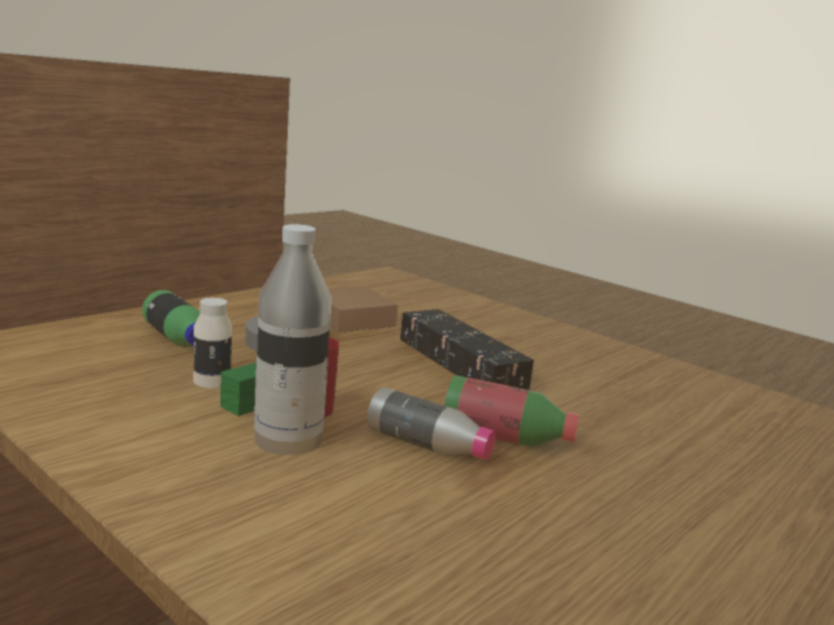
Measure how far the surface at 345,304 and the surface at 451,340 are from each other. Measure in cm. 21 cm
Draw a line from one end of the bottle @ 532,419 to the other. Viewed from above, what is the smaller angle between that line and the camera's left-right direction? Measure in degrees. 17 degrees
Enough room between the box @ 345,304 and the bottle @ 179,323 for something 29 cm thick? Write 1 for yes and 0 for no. 0
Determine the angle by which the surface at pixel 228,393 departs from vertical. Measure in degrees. 0 degrees
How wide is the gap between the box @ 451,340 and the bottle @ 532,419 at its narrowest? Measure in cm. 7 cm
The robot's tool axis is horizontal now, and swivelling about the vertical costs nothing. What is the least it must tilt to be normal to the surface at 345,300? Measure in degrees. 90 degrees
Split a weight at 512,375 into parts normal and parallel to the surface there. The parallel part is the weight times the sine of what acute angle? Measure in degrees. 90 degrees
